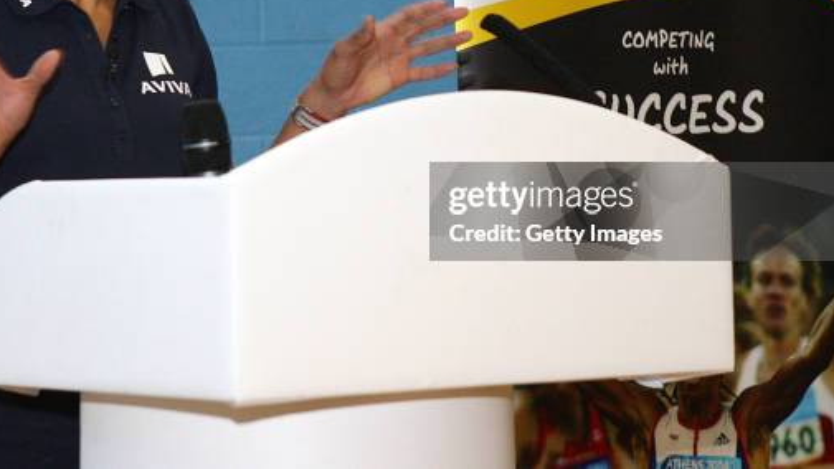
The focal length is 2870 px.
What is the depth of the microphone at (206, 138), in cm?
220.3
